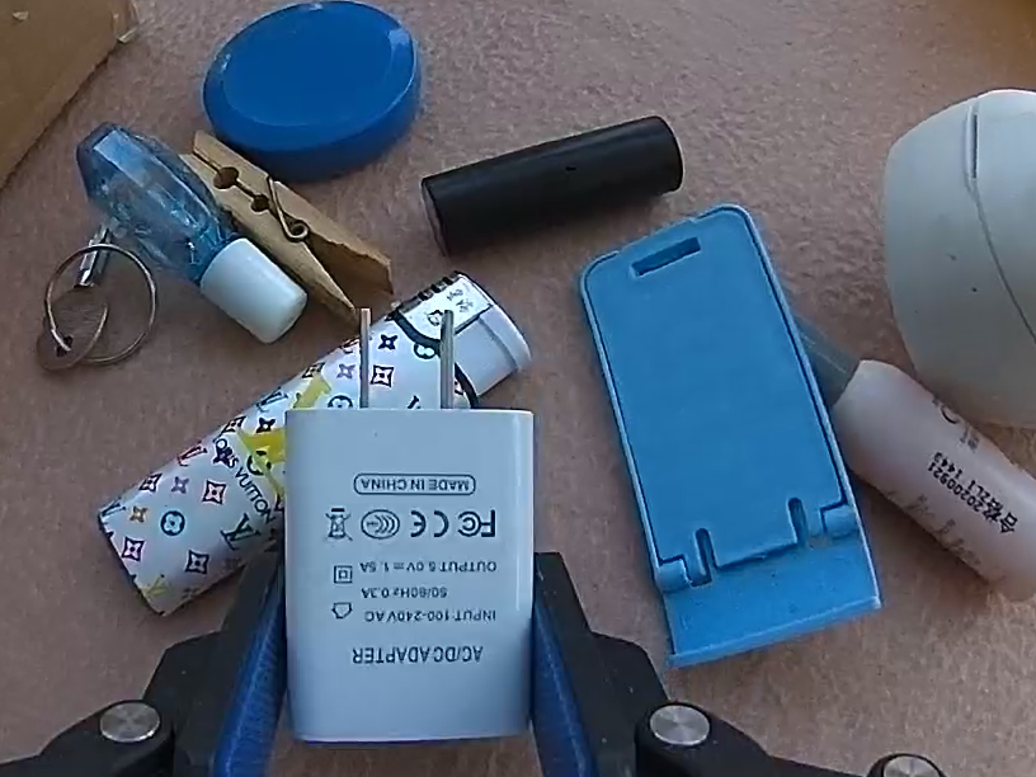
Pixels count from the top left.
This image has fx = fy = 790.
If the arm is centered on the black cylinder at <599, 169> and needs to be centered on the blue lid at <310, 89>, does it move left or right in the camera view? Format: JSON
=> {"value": "left"}
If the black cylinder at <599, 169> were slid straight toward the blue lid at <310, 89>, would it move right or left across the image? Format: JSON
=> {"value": "left"}
